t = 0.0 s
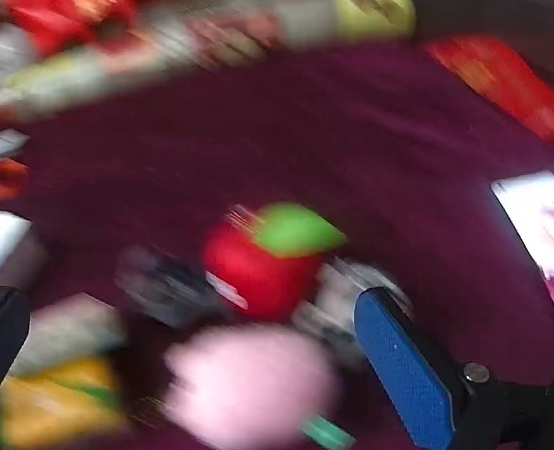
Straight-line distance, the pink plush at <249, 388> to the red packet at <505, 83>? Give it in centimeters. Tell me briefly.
~70.4 centimeters

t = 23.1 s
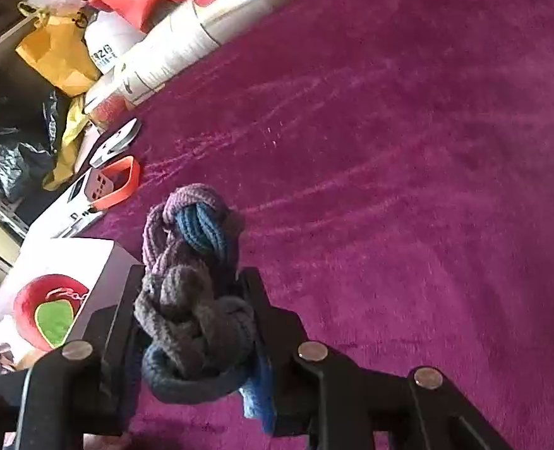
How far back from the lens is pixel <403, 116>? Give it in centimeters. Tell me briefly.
Around 23.1 centimeters.

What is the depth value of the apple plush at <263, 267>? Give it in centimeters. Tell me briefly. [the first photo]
Close to 22.0 centimeters.

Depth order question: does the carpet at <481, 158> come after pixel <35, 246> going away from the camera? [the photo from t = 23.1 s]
No.

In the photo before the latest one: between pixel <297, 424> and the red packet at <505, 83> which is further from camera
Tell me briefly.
Looks like the red packet at <505, 83>.

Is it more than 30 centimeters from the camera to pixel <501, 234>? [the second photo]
No.

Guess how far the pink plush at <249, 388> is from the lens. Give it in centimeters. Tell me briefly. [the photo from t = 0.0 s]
Close to 16.5 centimeters.

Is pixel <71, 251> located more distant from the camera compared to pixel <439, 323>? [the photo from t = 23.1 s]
Yes.

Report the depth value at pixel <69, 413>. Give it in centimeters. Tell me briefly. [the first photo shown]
The camera is 16.6 centimeters from pixel <69, 413>.

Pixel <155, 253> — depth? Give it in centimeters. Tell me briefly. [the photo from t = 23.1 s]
Looks like 10.8 centimeters.

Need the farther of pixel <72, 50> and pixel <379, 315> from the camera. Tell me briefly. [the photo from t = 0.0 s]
Pixel <72, 50> is further.

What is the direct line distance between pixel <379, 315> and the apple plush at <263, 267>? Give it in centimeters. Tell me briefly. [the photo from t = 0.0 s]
Best guess: 12.2 centimeters.

